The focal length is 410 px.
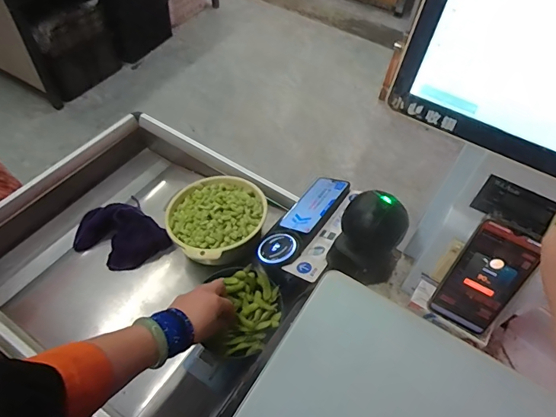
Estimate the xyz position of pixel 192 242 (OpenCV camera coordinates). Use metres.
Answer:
(-0.159, 0.064, 0.765)

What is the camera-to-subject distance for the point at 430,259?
1.872 feet

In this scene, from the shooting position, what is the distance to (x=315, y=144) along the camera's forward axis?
2289 mm

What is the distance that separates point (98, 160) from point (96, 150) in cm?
2.5

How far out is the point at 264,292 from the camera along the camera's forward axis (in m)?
0.697

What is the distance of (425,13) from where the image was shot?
36.9 centimetres

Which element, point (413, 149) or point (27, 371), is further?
point (413, 149)

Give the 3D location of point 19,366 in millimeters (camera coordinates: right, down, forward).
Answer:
(-254, 155, 404)

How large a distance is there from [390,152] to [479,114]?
80.06 inches

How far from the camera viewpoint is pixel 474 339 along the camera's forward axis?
21.33 inches

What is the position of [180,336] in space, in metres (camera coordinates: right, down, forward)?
(-0.130, 0.171, 0.547)

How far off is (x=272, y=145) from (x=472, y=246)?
6.109ft

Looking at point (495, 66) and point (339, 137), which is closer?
point (495, 66)

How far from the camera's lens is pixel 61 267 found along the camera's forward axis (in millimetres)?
869

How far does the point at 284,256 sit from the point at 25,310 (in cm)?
54.3

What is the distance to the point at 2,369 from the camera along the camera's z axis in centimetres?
39.8

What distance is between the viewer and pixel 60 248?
35.00 inches

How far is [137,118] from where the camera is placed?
40.11 inches

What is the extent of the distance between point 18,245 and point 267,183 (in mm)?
569

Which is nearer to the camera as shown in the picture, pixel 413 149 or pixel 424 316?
pixel 424 316

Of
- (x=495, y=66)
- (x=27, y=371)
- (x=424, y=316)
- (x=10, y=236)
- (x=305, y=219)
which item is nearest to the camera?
(x=495, y=66)

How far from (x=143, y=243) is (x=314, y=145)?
157.6 cm

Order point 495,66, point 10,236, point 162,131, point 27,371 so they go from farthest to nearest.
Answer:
1. point 162,131
2. point 10,236
3. point 27,371
4. point 495,66
